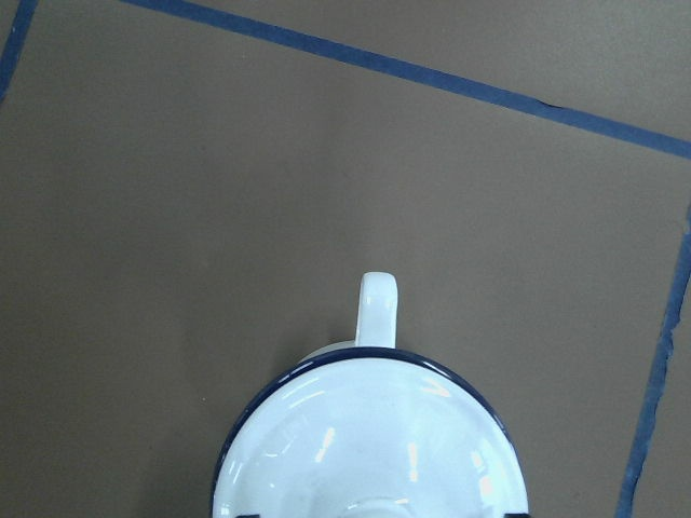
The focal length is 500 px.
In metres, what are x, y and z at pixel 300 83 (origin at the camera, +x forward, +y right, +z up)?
(0.282, -0.025, 0.100)

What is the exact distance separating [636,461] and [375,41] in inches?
10.78

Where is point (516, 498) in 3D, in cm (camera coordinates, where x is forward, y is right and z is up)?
(16.9, 5.8, -8.0)

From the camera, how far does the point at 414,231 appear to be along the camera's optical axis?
0.278m

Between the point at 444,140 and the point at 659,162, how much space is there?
122mm

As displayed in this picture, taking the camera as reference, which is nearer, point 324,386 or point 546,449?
point 324,386

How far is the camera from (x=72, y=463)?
268 millimetres

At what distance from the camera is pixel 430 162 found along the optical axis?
28.1 cm

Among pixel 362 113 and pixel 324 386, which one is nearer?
pixel 324 386

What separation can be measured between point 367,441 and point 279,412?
3.1 centimetres

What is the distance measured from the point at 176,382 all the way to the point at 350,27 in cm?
22.0

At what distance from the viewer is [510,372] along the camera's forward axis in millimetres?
274

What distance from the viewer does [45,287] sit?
0.273m

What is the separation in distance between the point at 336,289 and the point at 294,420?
0.114 meters

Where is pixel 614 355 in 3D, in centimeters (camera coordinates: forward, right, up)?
(27.6, 14.8, -5.2)

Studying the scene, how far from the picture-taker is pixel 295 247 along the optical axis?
0.908ft

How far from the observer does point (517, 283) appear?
0.278 meters

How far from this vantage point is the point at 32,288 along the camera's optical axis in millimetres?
273

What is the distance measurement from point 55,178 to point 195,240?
8.5 centimetres

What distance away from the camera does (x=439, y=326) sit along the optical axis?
27.5cm
